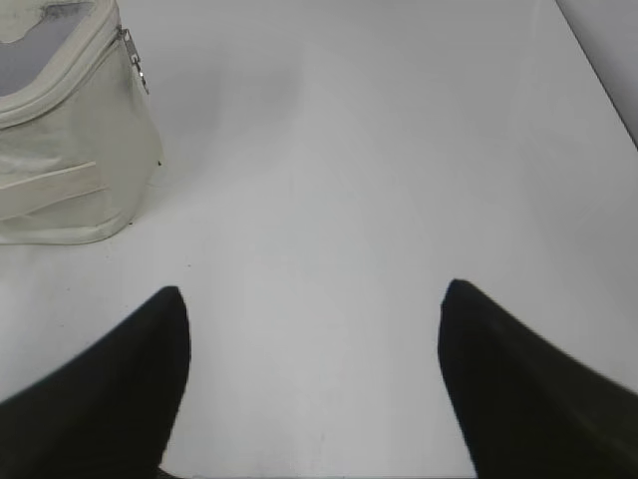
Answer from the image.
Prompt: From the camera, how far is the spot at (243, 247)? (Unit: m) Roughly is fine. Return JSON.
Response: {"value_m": 0.42}

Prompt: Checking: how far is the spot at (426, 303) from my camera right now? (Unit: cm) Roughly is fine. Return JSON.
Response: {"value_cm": 38}

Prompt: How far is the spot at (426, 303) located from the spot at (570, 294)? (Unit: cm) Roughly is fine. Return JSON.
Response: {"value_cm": 11}

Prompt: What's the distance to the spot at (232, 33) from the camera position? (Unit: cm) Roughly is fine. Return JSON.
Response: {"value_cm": 63}

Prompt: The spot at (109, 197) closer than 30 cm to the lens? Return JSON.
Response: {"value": false}

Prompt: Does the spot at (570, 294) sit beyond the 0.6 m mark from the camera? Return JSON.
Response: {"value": false}

